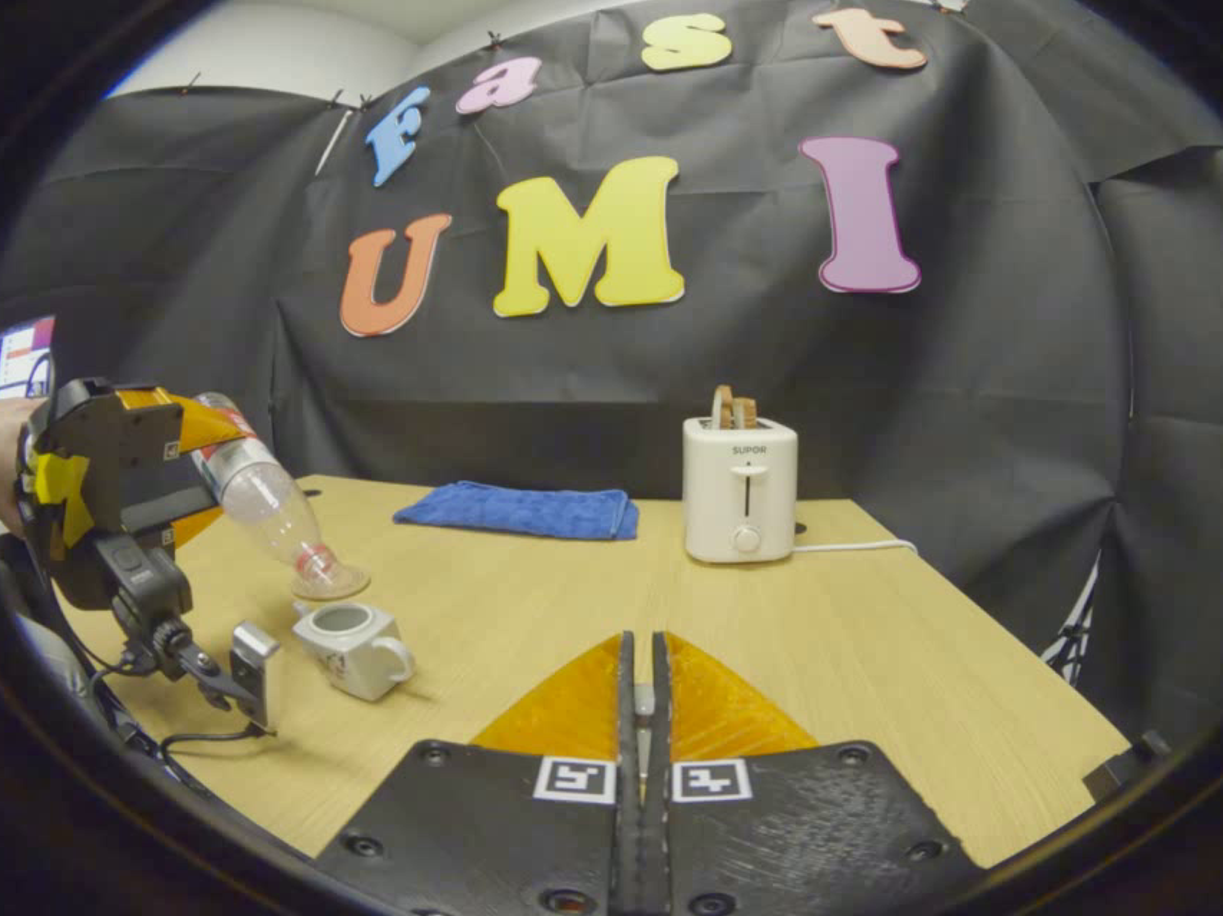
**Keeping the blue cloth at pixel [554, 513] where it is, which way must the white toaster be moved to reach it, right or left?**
Left.

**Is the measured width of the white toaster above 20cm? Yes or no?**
No.

